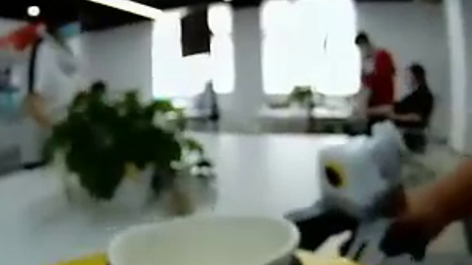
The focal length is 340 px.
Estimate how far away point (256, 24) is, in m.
5.422
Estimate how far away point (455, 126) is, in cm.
374.7
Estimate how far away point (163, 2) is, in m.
5.895
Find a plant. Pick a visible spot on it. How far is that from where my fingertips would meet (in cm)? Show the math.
Where the fingertips would meet: pixel (188, 245), depth ≈ 12.4 cm
Plant: pixel (107, 138), depth ≈ 70.6 cm
Forward = object depth - fingertip depth = 70.6 - 12.4 = 58.2 cm
Right of the fingertips ≈ -18.5 cm
Down from the fingertips ≈ -0.1 cm
Distance = √(forward² + right² + down²) = √(58.2² + (-18.5)² + (-0.1)²) = 61.1 cm
